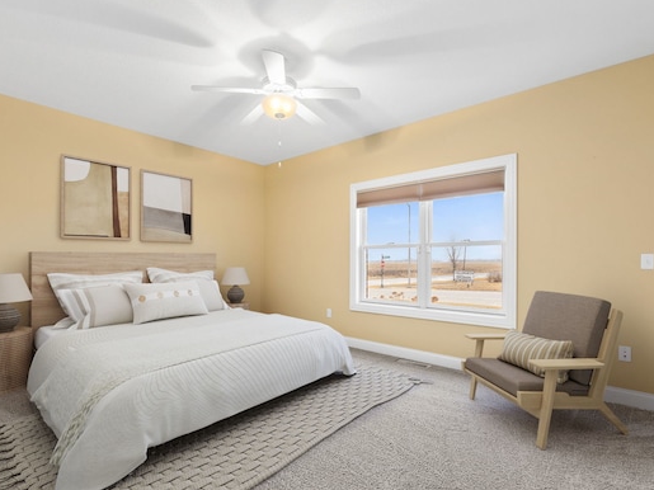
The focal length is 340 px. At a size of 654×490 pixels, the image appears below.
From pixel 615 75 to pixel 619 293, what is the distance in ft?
5.57

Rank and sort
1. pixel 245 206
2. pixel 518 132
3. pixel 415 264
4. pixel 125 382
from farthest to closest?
pixel 245 206, pixel 415 264, pixel 518 132, pixel 125 382

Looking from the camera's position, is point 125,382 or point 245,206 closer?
point 125,382

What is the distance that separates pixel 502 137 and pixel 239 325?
2.97 m

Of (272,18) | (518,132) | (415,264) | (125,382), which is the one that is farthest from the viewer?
(415,264)

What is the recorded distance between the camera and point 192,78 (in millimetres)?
2861

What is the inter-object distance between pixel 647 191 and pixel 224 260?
14.7ft

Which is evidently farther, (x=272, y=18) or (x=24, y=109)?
(x=24, y=109)

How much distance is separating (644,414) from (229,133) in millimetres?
4565

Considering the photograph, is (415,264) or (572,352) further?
(415,264)

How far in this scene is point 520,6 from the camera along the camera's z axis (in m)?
2.08

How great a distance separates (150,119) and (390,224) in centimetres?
290

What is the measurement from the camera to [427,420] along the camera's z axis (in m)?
2.34

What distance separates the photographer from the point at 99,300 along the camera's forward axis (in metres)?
3.03

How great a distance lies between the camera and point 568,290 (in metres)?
2.81

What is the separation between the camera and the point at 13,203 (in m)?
3.18

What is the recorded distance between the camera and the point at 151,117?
3602mm

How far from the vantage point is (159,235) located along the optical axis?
4.14m

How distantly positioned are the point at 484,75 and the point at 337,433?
9.77 ft

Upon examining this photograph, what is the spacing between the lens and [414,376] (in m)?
3.21

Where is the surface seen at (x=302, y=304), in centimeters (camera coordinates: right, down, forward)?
(-34, 84, 478)

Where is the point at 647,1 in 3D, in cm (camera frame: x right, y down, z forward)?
(190, -144, 204)

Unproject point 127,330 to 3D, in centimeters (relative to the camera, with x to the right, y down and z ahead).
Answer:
(-162, 70, 277)
